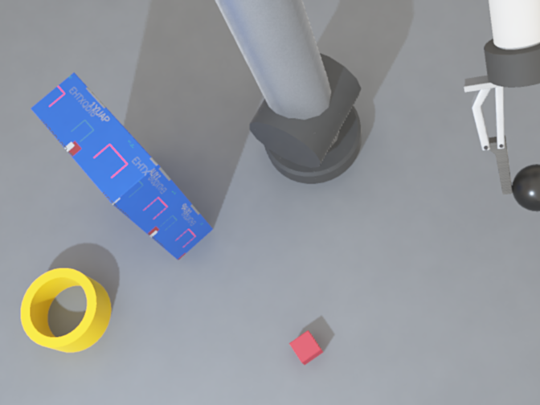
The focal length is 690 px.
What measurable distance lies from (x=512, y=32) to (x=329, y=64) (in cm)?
24.5

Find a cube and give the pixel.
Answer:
(306, 347)

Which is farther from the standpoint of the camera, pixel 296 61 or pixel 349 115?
pixel 349 115

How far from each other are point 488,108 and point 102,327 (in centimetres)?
57.7

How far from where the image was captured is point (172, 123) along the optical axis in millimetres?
983

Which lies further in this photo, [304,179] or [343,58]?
[343,58]

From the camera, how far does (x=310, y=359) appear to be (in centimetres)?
83.0

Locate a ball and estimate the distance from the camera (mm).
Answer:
[537, 187], 693 mm

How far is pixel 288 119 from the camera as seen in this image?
79.7 centimetres

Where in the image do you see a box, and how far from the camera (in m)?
(120,166), 0.714 m

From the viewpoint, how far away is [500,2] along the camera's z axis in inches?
24.13

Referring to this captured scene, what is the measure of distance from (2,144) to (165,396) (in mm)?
448

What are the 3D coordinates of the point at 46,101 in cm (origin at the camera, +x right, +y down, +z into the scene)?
(-24.3, -11.0, 75.7)

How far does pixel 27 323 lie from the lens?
34.20 inches

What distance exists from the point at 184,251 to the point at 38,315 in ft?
0.67

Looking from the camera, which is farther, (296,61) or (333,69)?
(333,69)

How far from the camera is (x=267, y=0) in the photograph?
609mm

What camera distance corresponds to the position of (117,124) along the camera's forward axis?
2.401ft

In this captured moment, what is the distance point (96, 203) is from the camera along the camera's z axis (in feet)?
3.15

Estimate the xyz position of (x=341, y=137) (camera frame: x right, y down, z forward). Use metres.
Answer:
(0.092, -0.084, 0.893)
